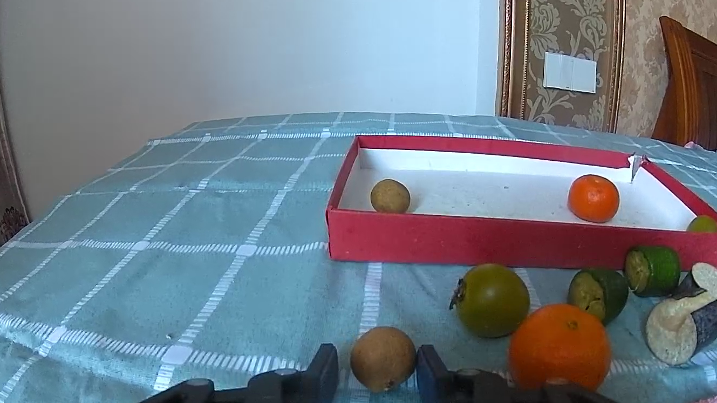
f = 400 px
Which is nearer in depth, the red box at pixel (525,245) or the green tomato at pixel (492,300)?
The green tomato
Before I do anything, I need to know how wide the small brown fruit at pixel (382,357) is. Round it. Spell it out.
Three centimetres
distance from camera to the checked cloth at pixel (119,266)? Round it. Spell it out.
Twenty-four centimetres
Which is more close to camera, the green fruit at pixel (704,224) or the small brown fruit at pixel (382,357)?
The small brown fruit
